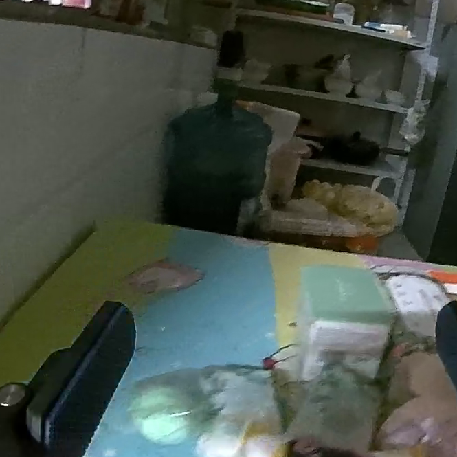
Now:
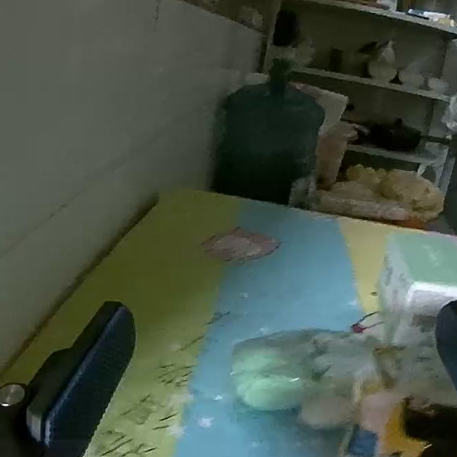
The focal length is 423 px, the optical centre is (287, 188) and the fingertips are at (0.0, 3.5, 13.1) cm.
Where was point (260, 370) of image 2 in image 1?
[154, 407]
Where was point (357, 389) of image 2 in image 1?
[243, 430]
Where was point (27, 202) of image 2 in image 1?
out of view
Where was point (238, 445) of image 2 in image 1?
out of view
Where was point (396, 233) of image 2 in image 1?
[311, 266]
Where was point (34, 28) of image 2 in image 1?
out of view
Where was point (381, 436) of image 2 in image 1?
out of view
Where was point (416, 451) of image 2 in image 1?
out of view
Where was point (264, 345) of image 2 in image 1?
[161, 382]
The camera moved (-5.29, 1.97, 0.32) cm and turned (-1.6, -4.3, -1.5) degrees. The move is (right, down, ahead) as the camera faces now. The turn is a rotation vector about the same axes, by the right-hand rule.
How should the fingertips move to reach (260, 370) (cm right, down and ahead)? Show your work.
Same point in image 1: (154, 407)
Lens distortion: too large to triangulate
Estimated depth ≈ 23.9 cm
Right of the camera ≈ -1.7 cm
Down from the camera ≈ 11.0 cm
Offset = (right, down, depth) - fingertips = (-1.7, 11.0, 23.9) - (0.0, 3.5, 13.1) = (-1.7, 7.5, 10.8) cm
Between the fingers? no
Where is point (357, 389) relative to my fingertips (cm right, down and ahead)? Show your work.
Same point in image 1: (243, 430)
Lens distortion: too large to triangulate
Estimated depth ≈ 23.7 cm
Right of the camera ≈ 4.3 cm
Down from the camera ≈ 12.4 cm
Offset = (right, down, depth) - fingertips = (4.3, 12.4, 23.7) - (0.0, 3.5, 13.1) = (4.3, 8.9, 10.6) cm
Between the fingers? no
